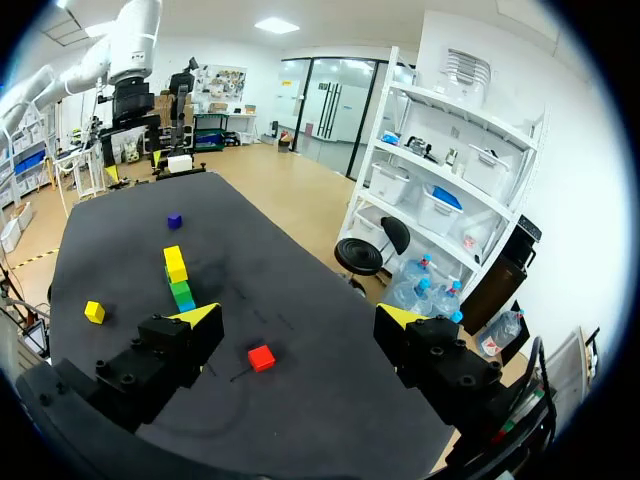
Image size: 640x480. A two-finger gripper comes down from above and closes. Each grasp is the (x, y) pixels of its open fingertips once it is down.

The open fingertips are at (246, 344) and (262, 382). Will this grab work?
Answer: Yes

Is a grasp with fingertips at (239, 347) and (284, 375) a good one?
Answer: Yes

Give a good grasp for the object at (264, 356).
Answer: [[245, 366], [276, 355]]

